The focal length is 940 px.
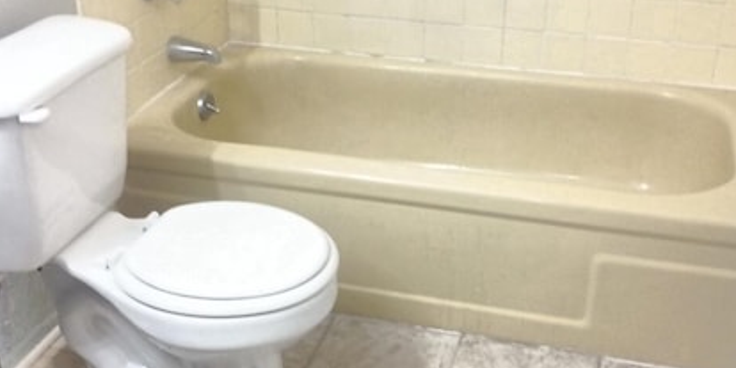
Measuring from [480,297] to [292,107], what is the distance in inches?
35.4

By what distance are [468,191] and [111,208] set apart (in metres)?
0.78

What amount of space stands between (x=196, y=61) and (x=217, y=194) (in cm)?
44

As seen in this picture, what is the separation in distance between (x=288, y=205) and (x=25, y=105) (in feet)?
2.53

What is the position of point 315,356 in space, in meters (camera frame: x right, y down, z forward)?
(-0.12, 0.39, 2.15)

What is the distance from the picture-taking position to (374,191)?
2097mm

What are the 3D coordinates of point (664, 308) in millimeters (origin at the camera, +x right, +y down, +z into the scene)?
(640, 269, 2034)

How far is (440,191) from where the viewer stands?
2.05 metres

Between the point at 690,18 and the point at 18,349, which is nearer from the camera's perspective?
the point at 18,349

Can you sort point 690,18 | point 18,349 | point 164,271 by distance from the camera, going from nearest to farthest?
point 164,271
point 18,349
point 690,18

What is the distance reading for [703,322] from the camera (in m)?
2.03

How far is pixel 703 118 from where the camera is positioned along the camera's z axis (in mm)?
2418

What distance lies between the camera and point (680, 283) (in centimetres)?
199

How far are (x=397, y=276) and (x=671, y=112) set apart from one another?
882 mm

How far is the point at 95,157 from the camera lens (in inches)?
71.0

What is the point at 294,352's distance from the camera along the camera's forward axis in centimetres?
216

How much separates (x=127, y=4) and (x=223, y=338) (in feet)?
3.20

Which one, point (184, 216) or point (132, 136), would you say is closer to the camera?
point (184, 216)

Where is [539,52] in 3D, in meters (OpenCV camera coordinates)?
(0.47, -0.36, 2.57)

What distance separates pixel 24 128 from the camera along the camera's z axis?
1.56 metres

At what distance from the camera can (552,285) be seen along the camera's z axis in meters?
2.10

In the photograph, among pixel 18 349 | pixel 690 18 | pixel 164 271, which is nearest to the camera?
pixel 164 271
